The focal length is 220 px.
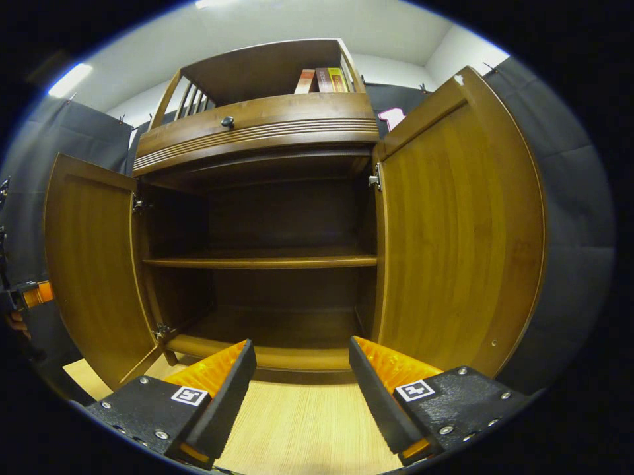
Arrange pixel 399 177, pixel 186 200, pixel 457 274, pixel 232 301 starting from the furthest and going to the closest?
pixel 232 301 → pixel 186 200 → pixel 399 177 → pixel 457 274

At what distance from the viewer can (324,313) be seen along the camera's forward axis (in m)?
0.634

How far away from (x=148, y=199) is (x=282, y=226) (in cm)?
39.9

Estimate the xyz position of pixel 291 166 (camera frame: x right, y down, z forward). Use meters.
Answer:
(-0.049, -0.164, 0.405)

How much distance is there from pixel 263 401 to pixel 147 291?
0.399 meters

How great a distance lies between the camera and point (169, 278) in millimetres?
436

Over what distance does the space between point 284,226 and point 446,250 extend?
526 mm

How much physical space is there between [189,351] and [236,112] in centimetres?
61.1

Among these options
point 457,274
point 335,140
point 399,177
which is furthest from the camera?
point 335,140

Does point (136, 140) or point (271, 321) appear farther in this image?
point (136, 140)

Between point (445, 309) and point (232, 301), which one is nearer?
point (445, 309)

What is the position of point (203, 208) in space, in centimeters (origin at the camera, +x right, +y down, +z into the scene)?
(-37.4, -11.2, 62.4)

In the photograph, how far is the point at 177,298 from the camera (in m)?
0.456

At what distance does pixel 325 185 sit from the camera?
63.0 centimetres

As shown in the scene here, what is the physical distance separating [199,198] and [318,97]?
509mm

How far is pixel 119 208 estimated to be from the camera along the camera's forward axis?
0.981ft

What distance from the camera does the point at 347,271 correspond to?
2.113 feet

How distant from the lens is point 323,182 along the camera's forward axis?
2.058ft

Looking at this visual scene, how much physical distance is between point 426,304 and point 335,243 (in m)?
0.409

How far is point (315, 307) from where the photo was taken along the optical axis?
2.140 ft

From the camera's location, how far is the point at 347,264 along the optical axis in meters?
0.333

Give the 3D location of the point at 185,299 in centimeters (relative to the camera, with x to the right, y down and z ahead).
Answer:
(-37.0, 20.2, 48.9)
